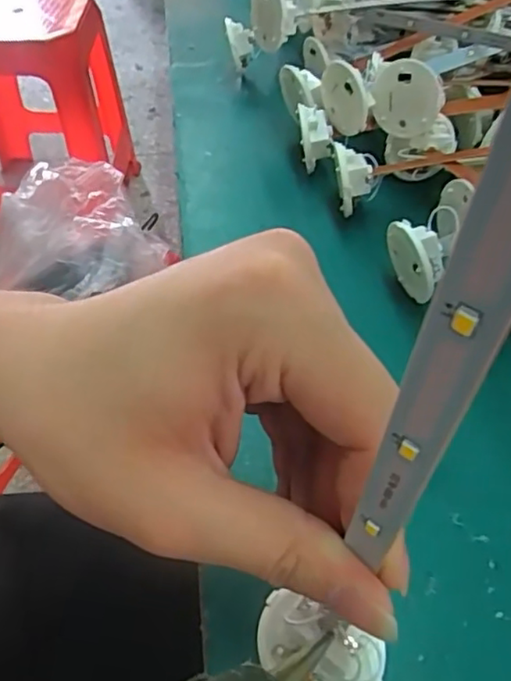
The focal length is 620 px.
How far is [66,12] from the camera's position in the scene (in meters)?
1.257

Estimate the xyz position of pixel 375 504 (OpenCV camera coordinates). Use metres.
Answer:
(0.024, 0.033, 0.127)

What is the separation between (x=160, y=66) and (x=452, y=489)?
2132mm

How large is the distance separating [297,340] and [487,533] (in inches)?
5.61

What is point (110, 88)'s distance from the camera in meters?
1.469

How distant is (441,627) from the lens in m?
0.208

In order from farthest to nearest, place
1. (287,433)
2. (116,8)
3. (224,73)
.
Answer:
(116,8), (224,73), (287,433)

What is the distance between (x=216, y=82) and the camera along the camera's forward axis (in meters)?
0.445

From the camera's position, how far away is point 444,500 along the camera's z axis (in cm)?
23.5

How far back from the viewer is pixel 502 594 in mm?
215

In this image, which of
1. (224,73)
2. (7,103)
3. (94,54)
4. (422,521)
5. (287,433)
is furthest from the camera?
(7,103)

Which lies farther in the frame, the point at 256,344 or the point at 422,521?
the point at 422,521

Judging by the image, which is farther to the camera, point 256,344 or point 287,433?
point 287,433

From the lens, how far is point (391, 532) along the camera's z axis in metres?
0.132

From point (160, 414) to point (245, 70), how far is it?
0.374 metres

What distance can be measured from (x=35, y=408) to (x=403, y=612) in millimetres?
141

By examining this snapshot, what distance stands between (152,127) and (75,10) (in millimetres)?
691

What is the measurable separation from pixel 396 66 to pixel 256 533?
27.3 cm

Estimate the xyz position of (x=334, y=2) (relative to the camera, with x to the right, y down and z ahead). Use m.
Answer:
(0.049, -0.209, 0.386)

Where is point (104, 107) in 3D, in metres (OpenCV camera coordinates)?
(-0.373, -0.575, 1.498)

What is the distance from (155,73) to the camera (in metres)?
2.056

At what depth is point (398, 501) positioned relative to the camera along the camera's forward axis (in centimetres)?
12.2

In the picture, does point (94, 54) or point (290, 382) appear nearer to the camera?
point (290, 382)
